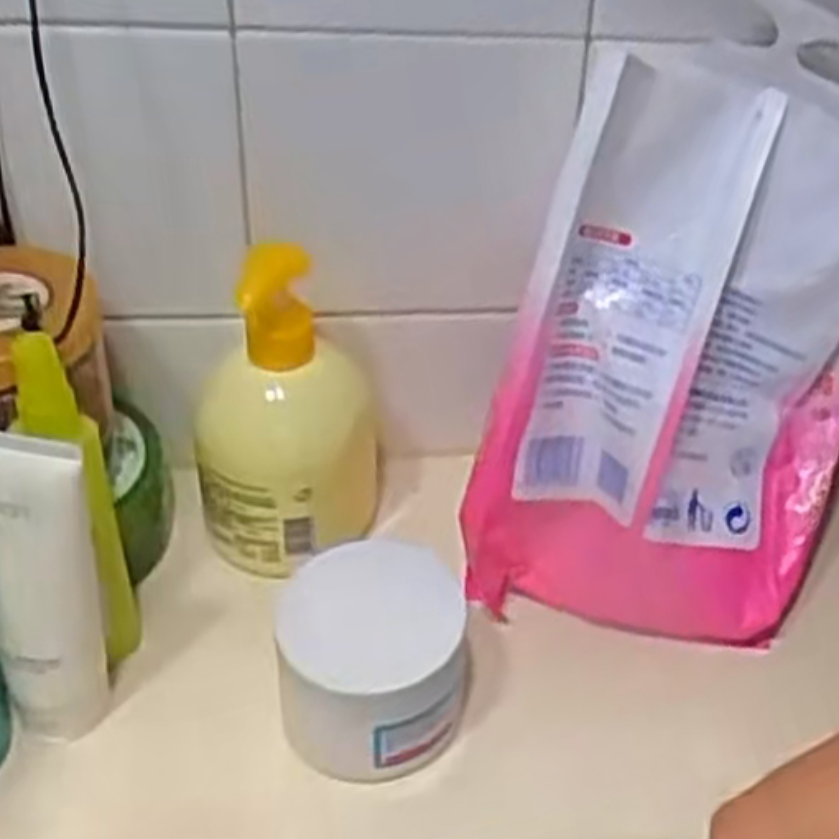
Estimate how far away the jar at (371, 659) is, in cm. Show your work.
Opposite edges: (373, 537), (373, 782)
Actual size: about 10.4 cm
Apparent size = 782 - 537 = 245 px
Focal length: about 1200 px
Distance from the camera = focal length * actual size / apparent size = 1200 * 10.4 / 245 = 50.9 cm
